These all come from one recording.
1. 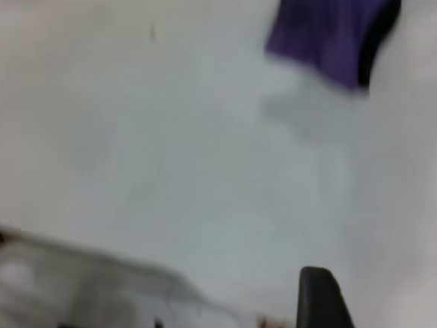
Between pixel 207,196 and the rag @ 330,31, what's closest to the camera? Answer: The rag @ 330,31.
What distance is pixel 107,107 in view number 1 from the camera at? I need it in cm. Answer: 44.5 cm.
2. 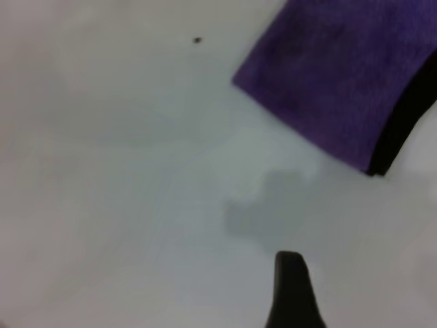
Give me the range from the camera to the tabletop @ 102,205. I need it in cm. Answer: 29.5 cm.
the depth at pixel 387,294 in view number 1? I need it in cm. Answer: 45.7 cm.
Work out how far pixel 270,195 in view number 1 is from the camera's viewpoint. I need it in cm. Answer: 44.8 cm.
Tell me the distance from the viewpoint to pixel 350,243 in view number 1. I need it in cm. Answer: 44.9 cm.
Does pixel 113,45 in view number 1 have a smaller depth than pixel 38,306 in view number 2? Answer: No.
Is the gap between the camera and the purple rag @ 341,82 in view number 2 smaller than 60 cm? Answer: Yes.
